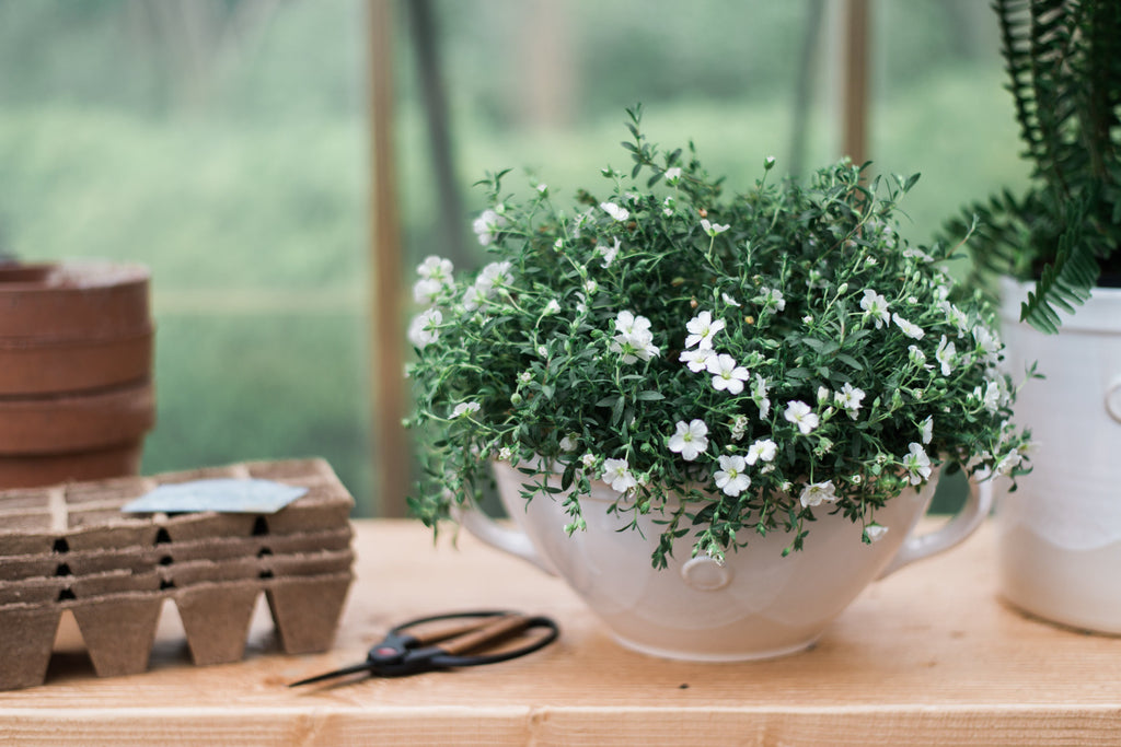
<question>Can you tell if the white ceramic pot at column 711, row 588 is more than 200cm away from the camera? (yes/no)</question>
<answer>No</answer>
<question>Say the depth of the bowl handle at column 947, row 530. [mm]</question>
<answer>924</answer>
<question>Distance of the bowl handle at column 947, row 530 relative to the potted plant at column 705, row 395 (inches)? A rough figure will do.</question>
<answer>8</answer>
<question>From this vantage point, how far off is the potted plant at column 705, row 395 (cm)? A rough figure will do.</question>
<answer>80</answer>
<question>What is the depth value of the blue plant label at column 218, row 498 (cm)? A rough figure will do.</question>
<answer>90</answer>
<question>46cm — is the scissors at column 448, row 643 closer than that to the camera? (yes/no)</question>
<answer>No</answer>
